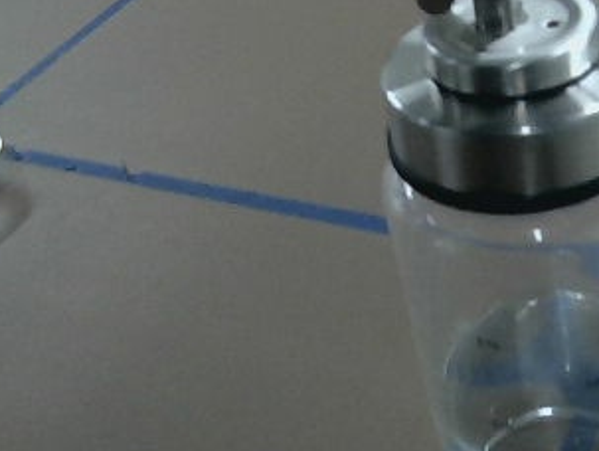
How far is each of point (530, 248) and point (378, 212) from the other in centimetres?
24.3

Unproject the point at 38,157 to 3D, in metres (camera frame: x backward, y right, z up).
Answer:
(-0.499, -0.135, 0.036)

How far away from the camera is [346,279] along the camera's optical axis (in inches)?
14.65

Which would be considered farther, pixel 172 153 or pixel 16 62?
pixel 16 62

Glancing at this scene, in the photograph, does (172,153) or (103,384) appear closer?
(103,384)

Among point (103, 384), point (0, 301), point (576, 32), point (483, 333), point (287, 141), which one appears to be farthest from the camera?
point (287, 141)

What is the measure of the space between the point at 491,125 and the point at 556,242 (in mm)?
24

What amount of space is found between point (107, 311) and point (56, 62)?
244 mm

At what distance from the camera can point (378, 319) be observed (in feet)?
1.151

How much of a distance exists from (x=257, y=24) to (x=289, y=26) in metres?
0.023

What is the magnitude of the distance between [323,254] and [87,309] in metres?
0.100

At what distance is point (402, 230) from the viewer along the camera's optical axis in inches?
6.94

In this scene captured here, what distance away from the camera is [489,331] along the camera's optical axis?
0.174 m

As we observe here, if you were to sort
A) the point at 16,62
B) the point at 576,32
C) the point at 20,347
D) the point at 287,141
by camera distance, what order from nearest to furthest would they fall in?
the point at 576,32 → the point at 20,347 → the point at 287,141 → the point at 16,62

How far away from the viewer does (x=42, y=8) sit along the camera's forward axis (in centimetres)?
64.8

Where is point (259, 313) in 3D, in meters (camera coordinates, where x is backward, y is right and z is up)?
(-0.369, -0.015, -0.035)

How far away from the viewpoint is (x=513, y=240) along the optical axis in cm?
15.8

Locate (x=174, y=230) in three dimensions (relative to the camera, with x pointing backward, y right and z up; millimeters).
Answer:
(-424, -56, -2)

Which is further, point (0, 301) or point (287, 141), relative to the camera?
point (287, 141)

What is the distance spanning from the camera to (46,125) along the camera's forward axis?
1.717ft

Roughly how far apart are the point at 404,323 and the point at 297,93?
0.605ft

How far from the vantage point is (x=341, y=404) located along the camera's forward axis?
325 millimetres

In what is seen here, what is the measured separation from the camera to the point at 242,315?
0.371 m
